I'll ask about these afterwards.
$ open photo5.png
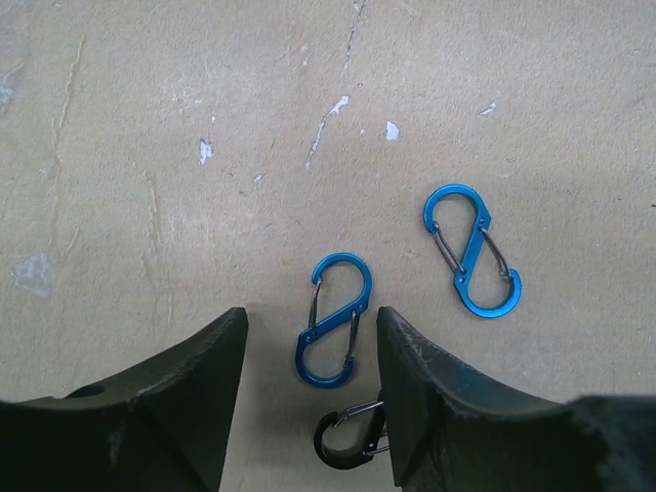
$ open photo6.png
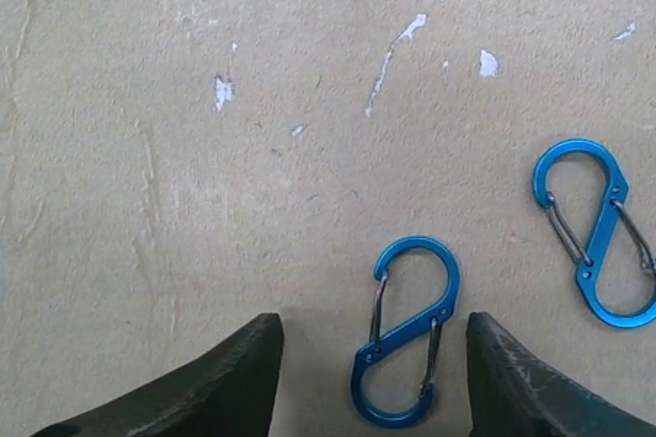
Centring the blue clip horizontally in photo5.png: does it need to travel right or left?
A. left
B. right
A. left
